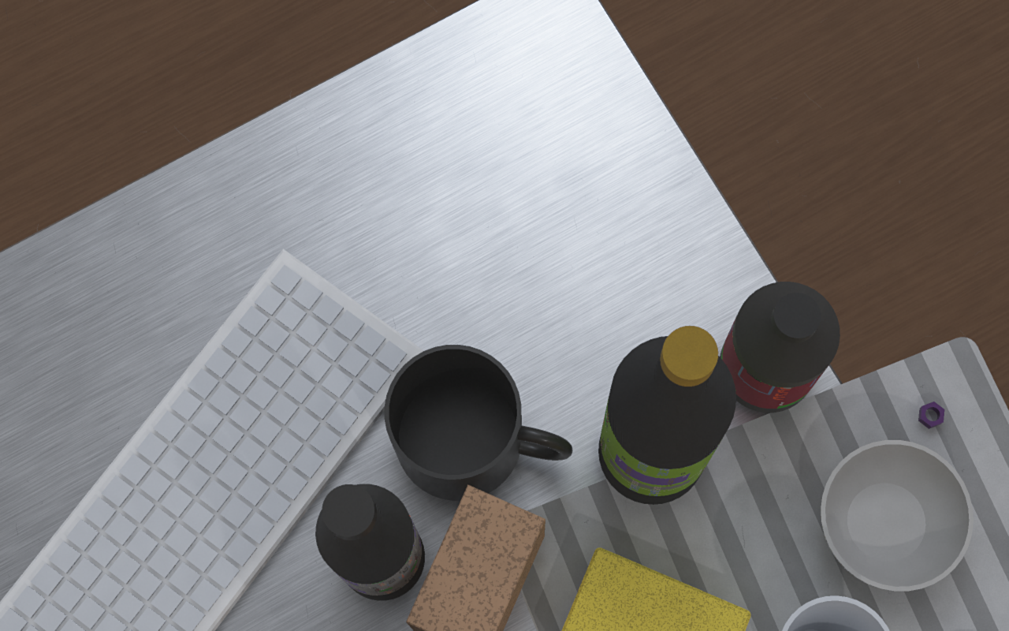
The camera is separated from the bowl located at column 896, row 515 by 1.19 m.
The depth at the bottle located at column 665, row 416 is 0.99 m.
The camera sees the nut located at column 936, row 409 at a depth of 1.21 m.
